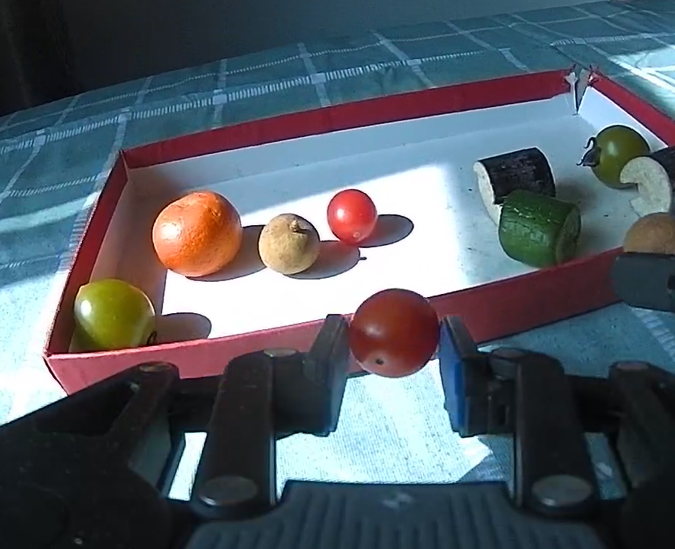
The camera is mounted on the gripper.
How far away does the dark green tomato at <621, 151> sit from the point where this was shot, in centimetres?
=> The depth of the dark green tomato at <621, 151> is 26.7 cm.
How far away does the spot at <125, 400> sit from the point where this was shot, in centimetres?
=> The depth of the spot at <125, 400> is 9.2 cm.
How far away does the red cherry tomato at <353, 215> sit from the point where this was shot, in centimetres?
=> The depth of the red cherry tomato at <353, 215> is 26.9 cm.
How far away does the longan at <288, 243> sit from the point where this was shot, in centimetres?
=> The depth of the longan at <288, 243> is 25.2 cm.
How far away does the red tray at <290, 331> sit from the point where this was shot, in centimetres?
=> The depth of the red tray at <290, 331> is 19.4 cm.
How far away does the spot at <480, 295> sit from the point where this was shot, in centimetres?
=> The depth of the spot at <480, 295> is 19.5 cm.
